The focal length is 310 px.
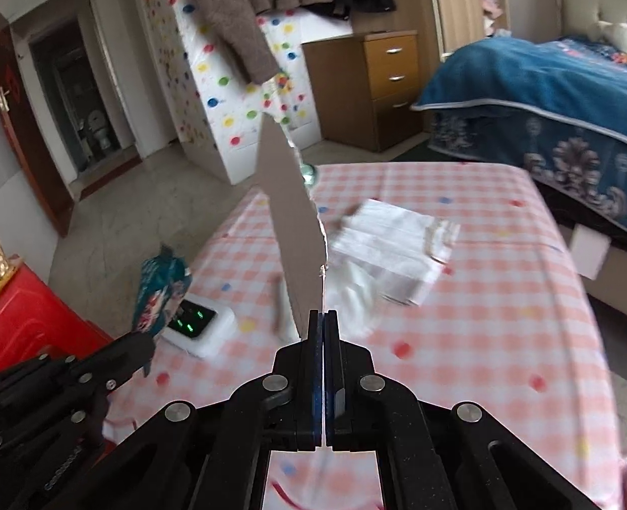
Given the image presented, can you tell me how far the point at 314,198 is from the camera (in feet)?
1.420

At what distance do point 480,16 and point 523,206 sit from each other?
71.92 inches

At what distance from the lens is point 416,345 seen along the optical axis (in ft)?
0.757

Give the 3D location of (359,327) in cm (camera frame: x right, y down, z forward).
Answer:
(3.9, 6.2, 25.7)

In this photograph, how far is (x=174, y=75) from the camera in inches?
54.21

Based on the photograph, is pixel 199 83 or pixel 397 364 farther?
pixel 199 83

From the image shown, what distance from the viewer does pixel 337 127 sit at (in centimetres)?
158.0

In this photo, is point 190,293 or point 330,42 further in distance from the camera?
point 330,42

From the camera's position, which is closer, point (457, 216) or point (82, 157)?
point (457, 216)

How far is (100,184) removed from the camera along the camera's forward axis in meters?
2.425

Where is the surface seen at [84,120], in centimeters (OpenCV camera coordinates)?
(-314.8, -178.6, 309.3)

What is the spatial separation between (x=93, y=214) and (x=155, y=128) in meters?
1.141

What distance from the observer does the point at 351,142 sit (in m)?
1.574

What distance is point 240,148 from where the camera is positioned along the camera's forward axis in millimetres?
1470

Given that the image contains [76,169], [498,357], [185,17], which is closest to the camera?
[498,357]

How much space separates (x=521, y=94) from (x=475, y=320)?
0.383m

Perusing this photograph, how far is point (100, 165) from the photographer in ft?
10.377

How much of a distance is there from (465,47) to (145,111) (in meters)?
2.896

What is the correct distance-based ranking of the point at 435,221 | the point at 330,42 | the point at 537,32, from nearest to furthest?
the point at 435,221 → the point at 330,42 → the point at 537,32

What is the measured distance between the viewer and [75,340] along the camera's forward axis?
1.477 feet

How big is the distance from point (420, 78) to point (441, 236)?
143.9 cm

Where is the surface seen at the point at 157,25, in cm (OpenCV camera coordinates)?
(-85.8, -122.5, 118.0)

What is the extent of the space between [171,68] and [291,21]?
686 millimetres
